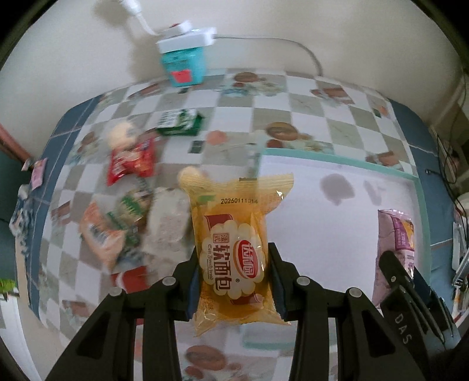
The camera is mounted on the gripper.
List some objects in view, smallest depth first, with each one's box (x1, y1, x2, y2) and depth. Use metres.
1. red snack package: [111, 266, 149, 294], 0.174 m
2. orange snack package: [79, 201, 126, 271], 0.183 m
3. white snack package: [142, 187, 190, 255], 0.201 m
4. green snack package: [107, 188, 152, 247], 0.208 m
5. red snack package: [107, 139, 154, 186], 0.226 m
6. green box: [156, 109, 203, 136], 0.249 m
7. teal box: [161, 47, 206, 87], 0.274 m

